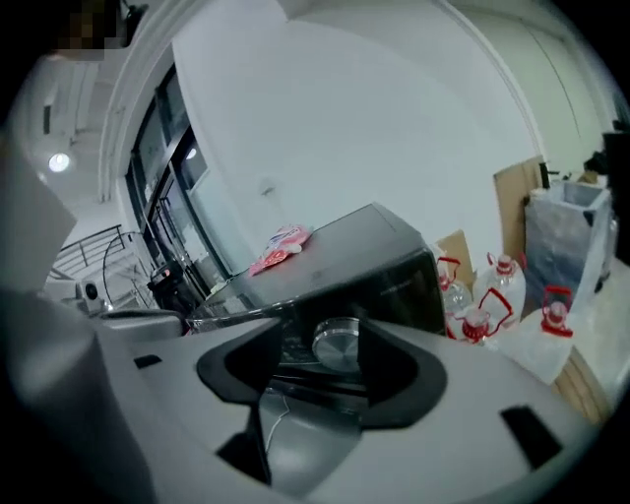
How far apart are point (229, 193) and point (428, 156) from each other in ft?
4.252

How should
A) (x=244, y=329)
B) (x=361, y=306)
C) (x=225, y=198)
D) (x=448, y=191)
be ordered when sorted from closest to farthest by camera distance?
(x=244, y=329)
(x=361, y=306)
(x=448, y=191)
(x=225, y=198)

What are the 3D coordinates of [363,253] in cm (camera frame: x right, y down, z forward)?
(4.8, 0.4, 15.7)

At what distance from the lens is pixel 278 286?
16.5cm

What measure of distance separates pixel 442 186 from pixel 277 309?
94.1 cm

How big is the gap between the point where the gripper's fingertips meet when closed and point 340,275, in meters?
0.051

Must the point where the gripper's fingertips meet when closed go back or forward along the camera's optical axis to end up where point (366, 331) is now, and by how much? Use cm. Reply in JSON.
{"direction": "back", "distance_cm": 2.7}

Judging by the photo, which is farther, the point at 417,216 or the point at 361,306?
the point at 417,216

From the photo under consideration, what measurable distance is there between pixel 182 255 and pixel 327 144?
8.722 feet

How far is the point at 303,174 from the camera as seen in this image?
2.643 ft

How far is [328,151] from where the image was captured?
0.721 meters

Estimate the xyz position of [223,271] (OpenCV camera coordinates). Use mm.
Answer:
(-1240, 281, 1732)

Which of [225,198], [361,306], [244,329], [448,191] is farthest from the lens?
[225,198]

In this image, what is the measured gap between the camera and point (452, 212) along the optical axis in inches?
25.69

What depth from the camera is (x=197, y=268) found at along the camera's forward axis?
6.461ft

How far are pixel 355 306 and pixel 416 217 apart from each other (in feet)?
2.687

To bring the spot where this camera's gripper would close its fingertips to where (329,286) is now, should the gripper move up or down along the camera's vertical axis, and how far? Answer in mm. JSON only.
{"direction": "up", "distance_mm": 20}

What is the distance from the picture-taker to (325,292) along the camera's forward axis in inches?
5.04

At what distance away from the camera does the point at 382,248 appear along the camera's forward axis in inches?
5.60

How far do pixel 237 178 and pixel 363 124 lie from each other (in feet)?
2.872

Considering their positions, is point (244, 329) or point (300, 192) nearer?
point (244, 329)

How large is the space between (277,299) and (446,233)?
96.7 centimetres

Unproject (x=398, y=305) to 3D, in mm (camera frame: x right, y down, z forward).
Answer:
(68, 48, 114)

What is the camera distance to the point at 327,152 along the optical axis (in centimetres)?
72.5

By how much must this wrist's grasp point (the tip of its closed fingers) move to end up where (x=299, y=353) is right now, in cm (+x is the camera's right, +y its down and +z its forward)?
(-1.7, 7.5, 5.3)

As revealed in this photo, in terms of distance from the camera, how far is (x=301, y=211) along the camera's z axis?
2.926ft
